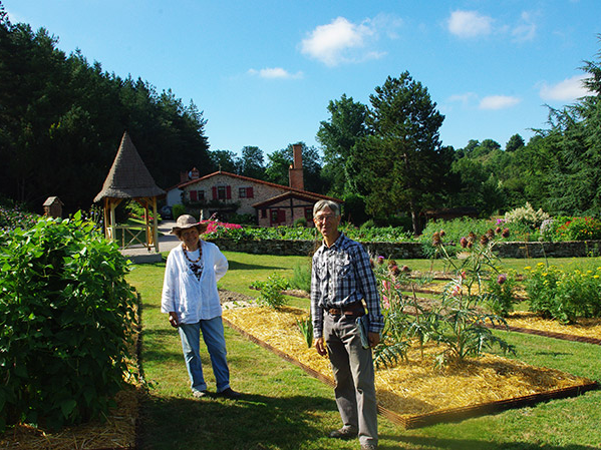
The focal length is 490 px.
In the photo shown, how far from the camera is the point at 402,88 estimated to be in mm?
41515

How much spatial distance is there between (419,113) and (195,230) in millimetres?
39201

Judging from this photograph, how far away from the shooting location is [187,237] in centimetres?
479

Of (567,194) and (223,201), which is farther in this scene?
(223,201)

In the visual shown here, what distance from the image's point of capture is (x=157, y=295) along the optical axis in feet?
34.2

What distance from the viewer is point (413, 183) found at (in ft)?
133

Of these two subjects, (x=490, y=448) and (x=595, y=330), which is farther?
(x=595, y=330)

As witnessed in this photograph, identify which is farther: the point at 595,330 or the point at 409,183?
the point at 409,183

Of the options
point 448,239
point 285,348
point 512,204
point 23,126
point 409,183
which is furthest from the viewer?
point 512,204

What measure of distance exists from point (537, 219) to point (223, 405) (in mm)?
23218

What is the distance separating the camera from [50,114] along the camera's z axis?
3118 cm

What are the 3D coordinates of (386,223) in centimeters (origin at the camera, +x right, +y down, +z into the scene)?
(794, -9, 4476)

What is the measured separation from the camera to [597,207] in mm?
29438

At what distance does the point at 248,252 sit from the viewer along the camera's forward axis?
20567 mm

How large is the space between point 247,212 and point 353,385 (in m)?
41.7

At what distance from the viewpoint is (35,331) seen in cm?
330

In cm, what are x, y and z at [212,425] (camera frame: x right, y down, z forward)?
(-74, 168, 407)

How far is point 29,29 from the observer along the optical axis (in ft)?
107

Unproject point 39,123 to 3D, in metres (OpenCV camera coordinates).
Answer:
(-16.26, -6.32, 30.21)

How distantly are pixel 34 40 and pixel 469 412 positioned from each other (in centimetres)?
3721

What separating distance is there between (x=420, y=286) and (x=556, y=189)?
2751 centimetres

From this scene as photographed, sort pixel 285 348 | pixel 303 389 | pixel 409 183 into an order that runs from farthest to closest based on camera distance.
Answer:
1. pixel 409 183
2. pixel 285 348
3. pixel 303 389

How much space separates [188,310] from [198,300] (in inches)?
5.3
